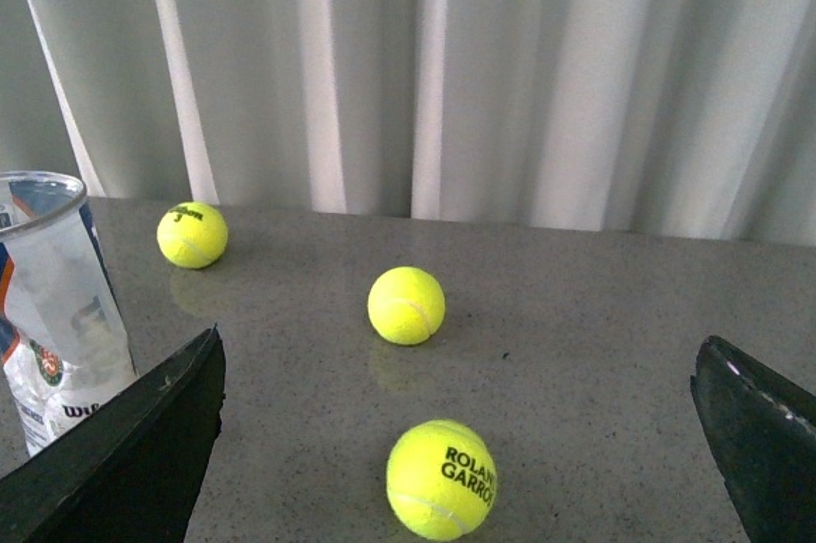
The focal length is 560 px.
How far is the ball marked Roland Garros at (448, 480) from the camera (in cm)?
32.8
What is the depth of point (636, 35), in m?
0.565
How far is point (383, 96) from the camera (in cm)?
64.8
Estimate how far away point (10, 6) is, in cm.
63.0
